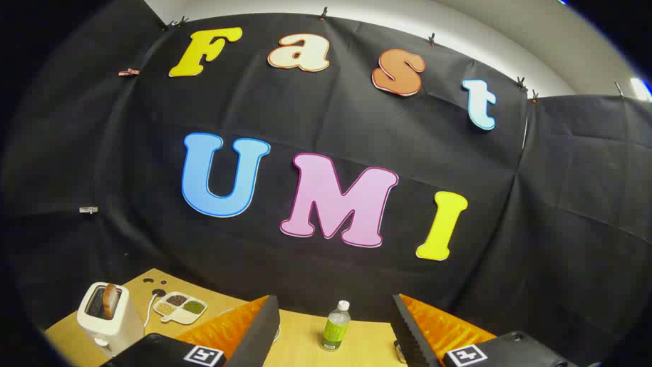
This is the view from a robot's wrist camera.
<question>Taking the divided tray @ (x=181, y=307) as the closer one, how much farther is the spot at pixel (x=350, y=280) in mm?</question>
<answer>225</answer>
